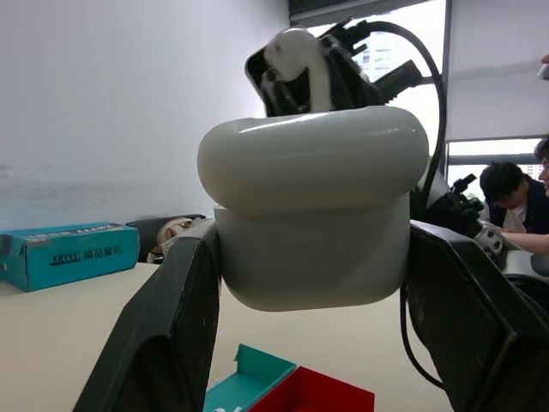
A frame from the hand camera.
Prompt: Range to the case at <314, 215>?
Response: 8.2 cm.

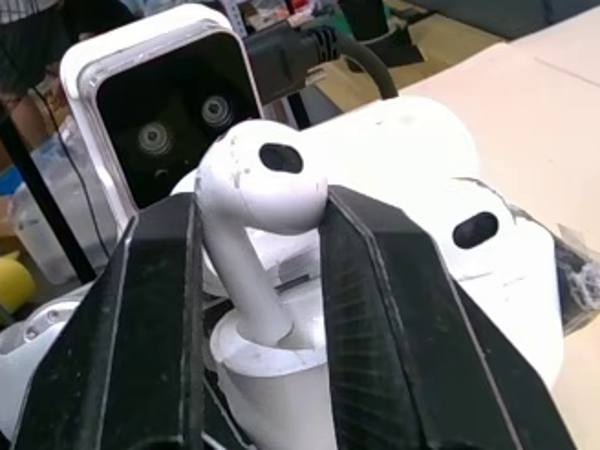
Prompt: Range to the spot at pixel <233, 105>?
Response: 18.6 cm.

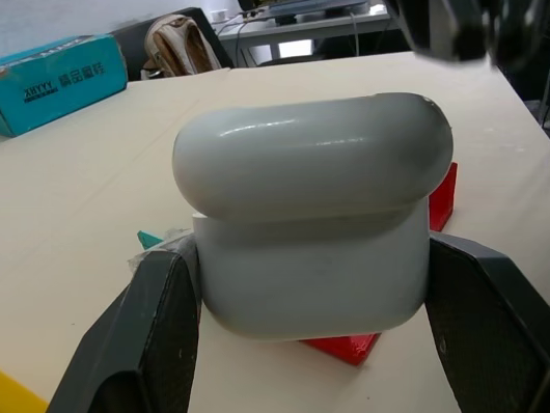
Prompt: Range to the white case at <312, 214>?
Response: 7.7 cm.

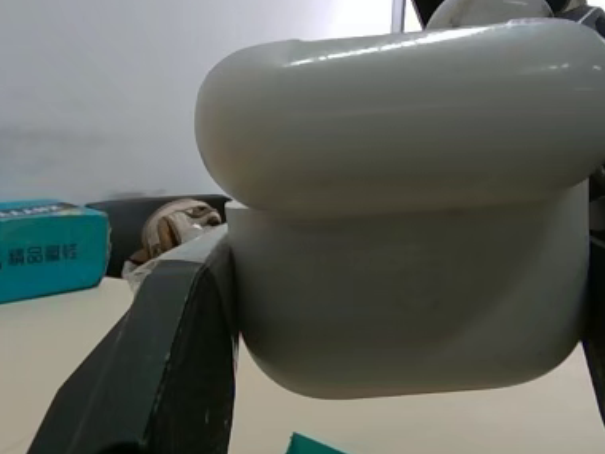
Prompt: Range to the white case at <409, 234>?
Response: 8.3 cm.

